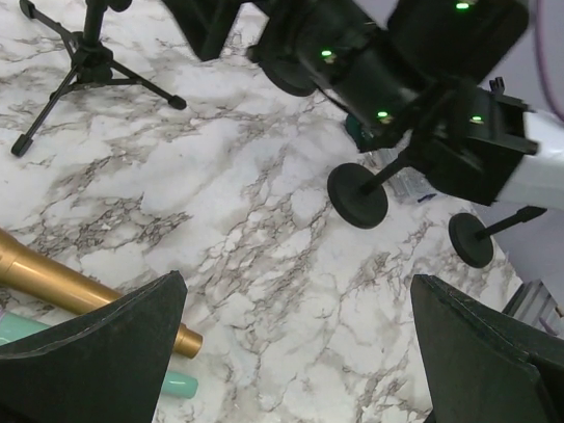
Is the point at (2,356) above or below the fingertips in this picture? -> below
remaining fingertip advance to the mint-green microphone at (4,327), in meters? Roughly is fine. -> 0.06 m
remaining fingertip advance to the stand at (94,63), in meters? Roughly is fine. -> 0.31 m
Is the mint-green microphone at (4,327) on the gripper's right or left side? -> left
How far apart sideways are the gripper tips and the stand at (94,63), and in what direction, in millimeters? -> left 221 mm
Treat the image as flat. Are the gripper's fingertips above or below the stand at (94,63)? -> below
